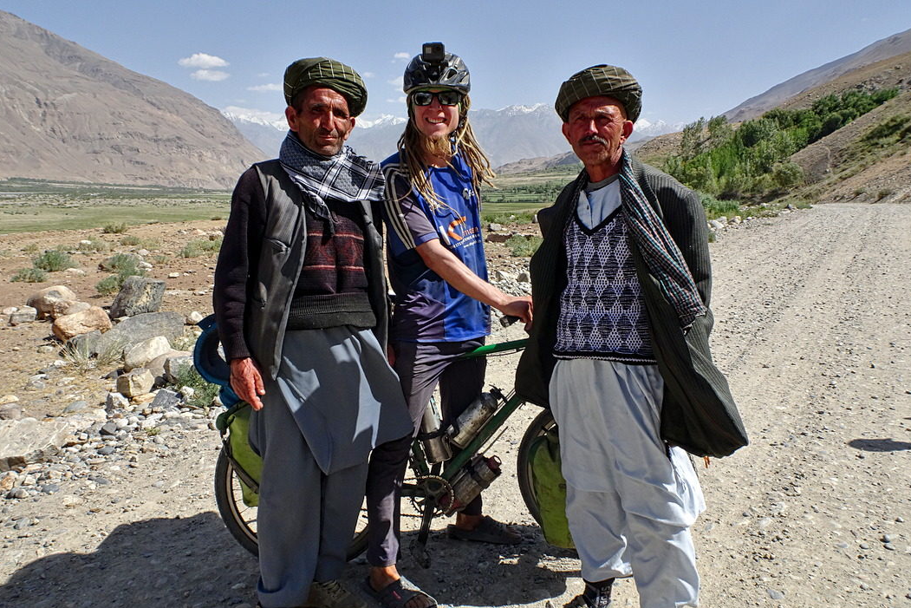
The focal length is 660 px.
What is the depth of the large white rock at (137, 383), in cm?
571.9
